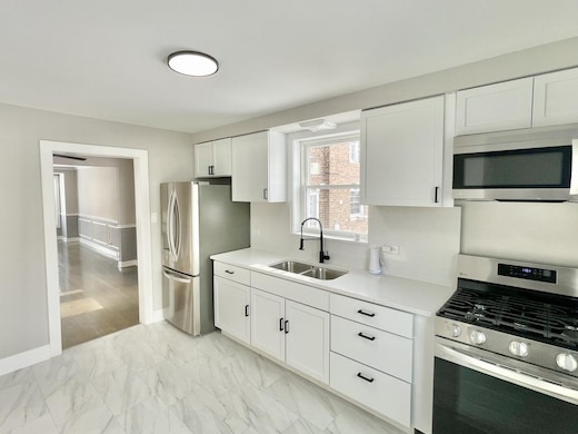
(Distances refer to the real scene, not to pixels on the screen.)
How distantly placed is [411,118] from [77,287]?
558 centimetres

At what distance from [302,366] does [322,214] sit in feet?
4.86

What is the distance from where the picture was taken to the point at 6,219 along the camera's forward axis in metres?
2.65

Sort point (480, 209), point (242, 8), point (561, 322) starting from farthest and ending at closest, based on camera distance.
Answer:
point (480, 209) → point (561, 322) → point (242, 8)

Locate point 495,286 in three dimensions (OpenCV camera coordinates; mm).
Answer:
(1371, 458, 1995)

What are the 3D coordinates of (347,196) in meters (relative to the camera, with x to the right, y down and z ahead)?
(0.59, -0.21, 2.98)

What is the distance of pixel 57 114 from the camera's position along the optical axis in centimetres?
289

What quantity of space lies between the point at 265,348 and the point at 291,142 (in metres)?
2.13

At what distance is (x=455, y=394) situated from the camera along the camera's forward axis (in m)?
1.68

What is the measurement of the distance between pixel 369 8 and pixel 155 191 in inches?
126

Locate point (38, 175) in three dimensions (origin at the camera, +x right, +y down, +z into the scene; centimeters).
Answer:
(-244, -41, 280)

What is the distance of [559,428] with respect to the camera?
1382 millimetres

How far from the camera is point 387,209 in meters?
2.53

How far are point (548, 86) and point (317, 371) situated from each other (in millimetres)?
2445

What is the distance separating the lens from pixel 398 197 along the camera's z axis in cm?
220

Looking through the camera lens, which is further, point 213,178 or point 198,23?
point 213,178

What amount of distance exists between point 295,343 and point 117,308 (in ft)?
9.48

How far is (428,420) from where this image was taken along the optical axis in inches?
74.7

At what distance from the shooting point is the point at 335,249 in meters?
2.95

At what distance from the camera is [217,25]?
4.65ft

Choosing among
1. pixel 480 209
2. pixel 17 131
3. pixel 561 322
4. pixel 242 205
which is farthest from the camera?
pixel 242 205

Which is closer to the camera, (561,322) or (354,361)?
(561,322)

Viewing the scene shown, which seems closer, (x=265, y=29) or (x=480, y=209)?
(x=265, y=29)
